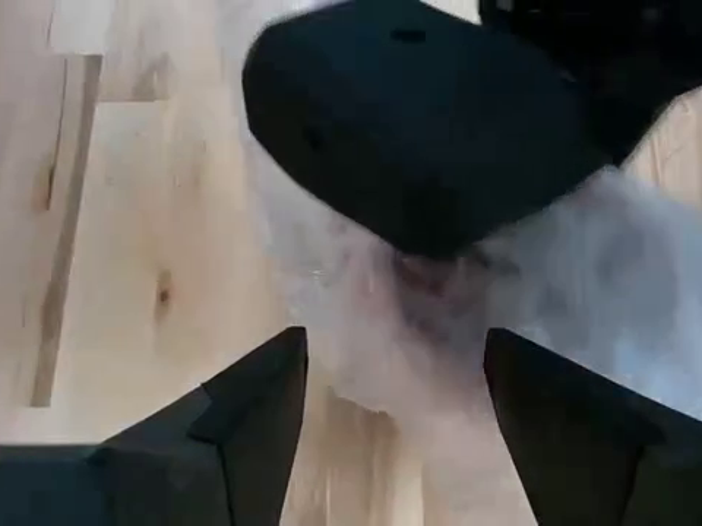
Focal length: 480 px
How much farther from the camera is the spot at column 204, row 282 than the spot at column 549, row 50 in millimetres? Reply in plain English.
Depth-wise, the spot at column 204, row 282 exceeds the spot at column 549, row 50 by 136 mm.
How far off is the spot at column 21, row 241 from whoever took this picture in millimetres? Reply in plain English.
The camera sees the spot at column 21, row 241 at a depth of 258 mm.
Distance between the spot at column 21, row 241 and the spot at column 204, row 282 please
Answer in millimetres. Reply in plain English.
Going straight from the spot at column 21, row 241 to the spot at column 204, row 282 covers 104 mm.
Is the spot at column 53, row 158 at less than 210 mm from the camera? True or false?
false
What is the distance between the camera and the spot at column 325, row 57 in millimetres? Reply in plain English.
Along the camera's viewing axis, the spot at column 325, row 57 is 93 mm out.
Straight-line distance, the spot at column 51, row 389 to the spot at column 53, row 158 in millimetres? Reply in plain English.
distance from the spot at column 51, row 389 to the spot at column 53, row 158 is roughly 129 mm
